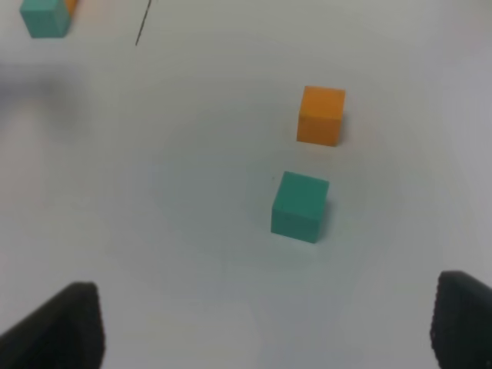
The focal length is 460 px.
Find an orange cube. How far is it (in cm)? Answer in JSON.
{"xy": [321, 115], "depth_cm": 43.9}
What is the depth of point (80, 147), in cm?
47.4
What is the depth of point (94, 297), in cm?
11.6
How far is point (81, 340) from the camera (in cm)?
10.7
